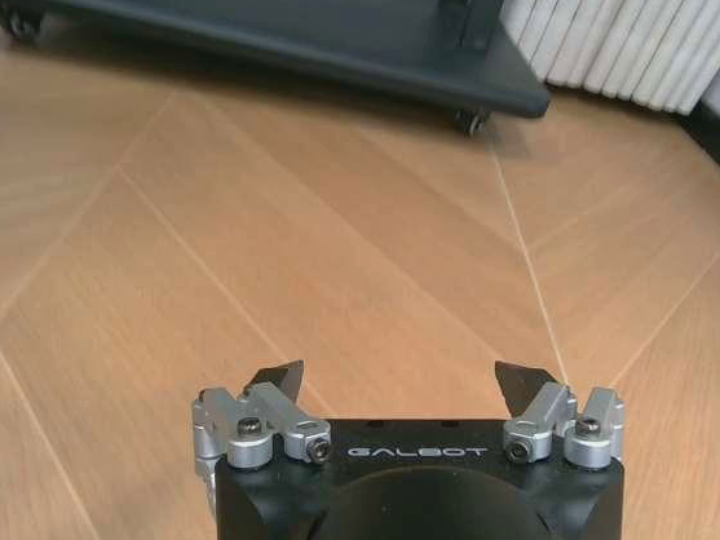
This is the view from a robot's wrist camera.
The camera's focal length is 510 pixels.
Question: Distance of the point at (296, 240) from the lens? Tell me briefly.
Answer: It's roughly 444 mm from the lens.

Question: please estimate depth for the point at (400, 364)
Tell me briefly.
Answer: About 370 mm.

Question: For this image, is the camera closer to the point at (456, 412) or not, when compared with the point at (525, 149)? Write 1 for yes and 0 for no.
Answer: 1

Question: At what distance from the camera does the point at (330, 177) appear? Tell me briefly.
Answer: The point at (330, 177) sits about 530 mm away.

Question: Estimate the real-world distance between the point at (330, 177) and the point at (296, 240). Tell me briefly.
Answer: That's roughly 114 mm.

